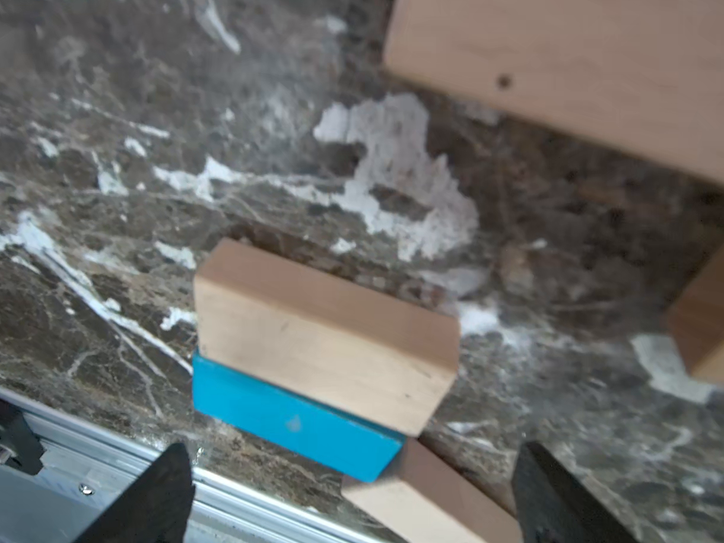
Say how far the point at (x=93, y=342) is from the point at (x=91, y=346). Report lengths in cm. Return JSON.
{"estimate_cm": 0.4}

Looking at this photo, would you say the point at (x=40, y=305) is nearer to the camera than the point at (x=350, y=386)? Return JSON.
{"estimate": false}

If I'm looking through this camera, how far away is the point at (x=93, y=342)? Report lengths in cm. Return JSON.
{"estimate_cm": 14.9}

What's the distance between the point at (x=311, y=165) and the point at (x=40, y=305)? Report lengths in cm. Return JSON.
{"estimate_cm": 12.7}

